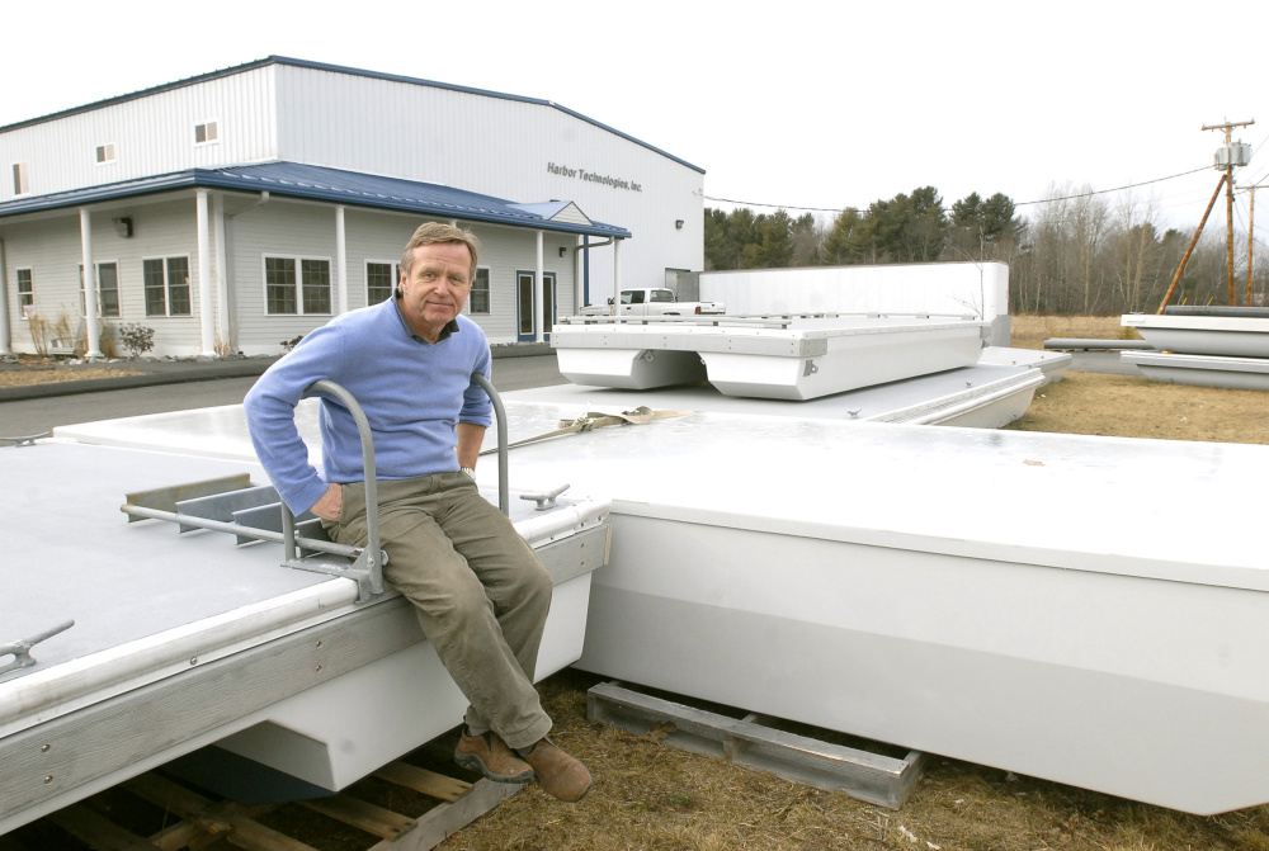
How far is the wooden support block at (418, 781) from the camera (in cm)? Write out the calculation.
Endpoints: (382, 768), (465, 794)
Physical span ≈ 25.1 cm
Apparent span = √((465 - 382)² + (794 - 768)²) = 87 px
Focal length ≈ 920 px
Depth = focal length · physical span / apparent span = 920 · 25.1 / 87 = 265.4 cm
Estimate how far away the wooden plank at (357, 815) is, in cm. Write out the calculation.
Endpoints: (300, 801), (399, 836)
Physical span ≈ 28.5 cm
Apparent span = √((399 - 300)² + (836 - 801)²) = 105 px
Depth = focal length · physical span / apparent span = 920 · 28.5 / 105 = 249.7 cm
